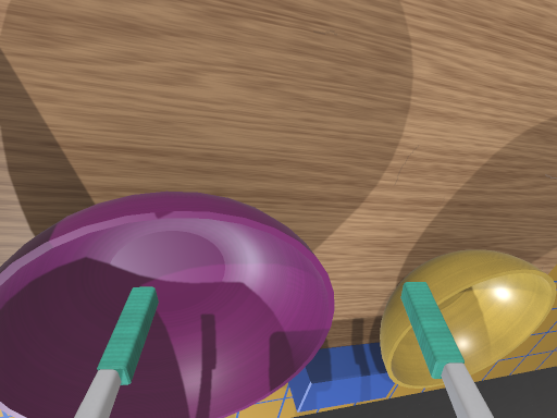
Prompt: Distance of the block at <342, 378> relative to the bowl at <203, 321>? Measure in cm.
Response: That's roughly 11.7 cm.

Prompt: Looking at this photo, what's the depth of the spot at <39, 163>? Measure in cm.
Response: Approximately 16.1 cm.

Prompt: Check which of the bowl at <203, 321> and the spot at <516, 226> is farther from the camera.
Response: It's the spot at <516, 226>.

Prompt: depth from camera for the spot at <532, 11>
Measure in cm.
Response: Close to 17.9 cm.

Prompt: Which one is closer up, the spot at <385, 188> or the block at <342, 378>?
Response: The spot at <385, 188>, I think.

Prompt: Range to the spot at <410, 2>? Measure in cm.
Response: The spot at <410, 2> sits about 16.2 cm away.

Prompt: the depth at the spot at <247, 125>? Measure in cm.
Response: It's roughly 17.5 cm from the lens.

